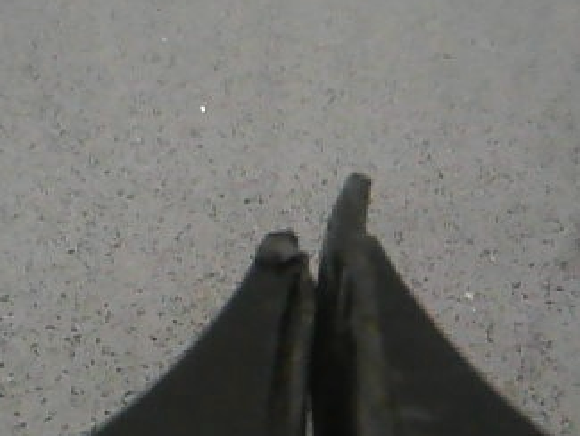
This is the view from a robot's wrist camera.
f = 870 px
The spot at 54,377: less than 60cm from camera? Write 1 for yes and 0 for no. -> 1
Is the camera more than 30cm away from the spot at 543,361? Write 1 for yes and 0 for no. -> 1
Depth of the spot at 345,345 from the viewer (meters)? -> I'd estimate 0.098m.
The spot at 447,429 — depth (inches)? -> It's roughly 3.0in from the lens.
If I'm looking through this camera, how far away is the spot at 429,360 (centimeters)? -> 8.9cm, roughly.
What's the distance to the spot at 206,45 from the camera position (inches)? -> I'd estimate 23.7in.
